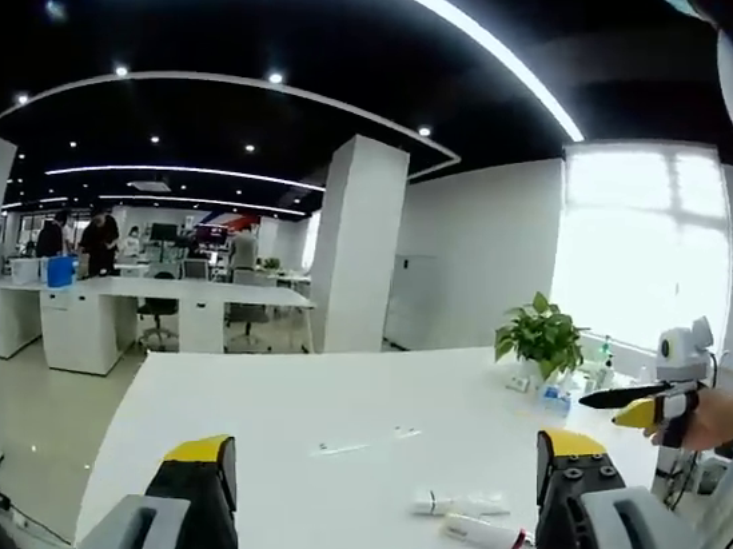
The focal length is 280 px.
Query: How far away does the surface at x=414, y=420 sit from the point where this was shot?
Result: Around 0.65 metres.
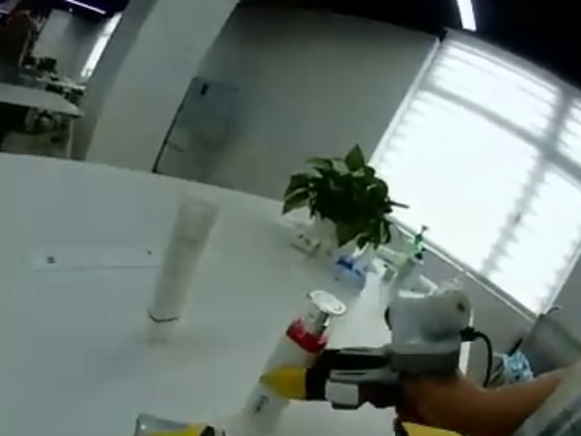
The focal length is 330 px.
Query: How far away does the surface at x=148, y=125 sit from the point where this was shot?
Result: Around 2.63 metres.
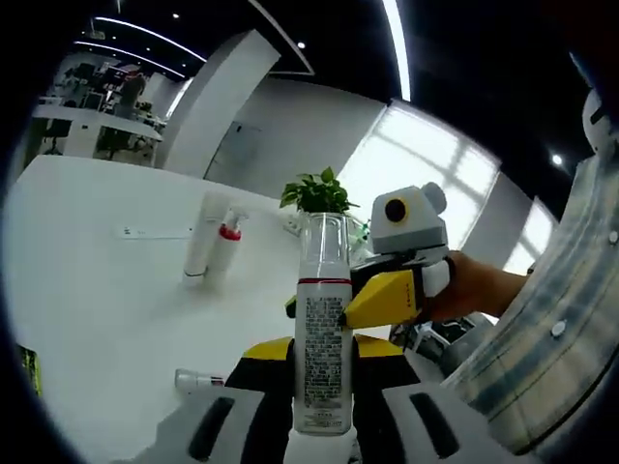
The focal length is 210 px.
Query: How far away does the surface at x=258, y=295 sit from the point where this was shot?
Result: Around 0.44 metres.
